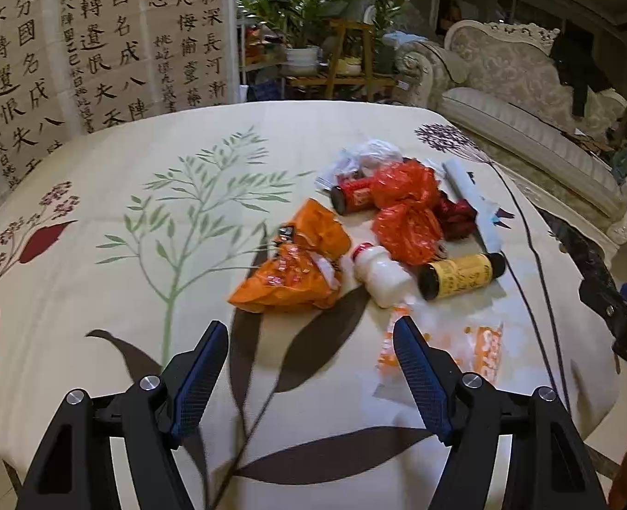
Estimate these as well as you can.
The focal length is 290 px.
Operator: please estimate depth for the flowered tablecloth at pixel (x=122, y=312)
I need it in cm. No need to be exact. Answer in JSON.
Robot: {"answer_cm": 15}
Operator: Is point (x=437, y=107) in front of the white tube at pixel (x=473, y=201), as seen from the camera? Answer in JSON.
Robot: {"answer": false}
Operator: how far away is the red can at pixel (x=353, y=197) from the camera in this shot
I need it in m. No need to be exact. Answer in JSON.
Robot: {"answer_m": 0.22}
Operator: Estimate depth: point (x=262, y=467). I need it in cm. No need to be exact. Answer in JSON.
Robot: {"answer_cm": 10}
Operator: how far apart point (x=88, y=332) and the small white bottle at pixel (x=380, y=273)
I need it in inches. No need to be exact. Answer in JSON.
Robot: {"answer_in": 8}
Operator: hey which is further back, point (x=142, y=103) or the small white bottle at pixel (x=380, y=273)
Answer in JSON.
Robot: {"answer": "point (x=142, y=103)"}
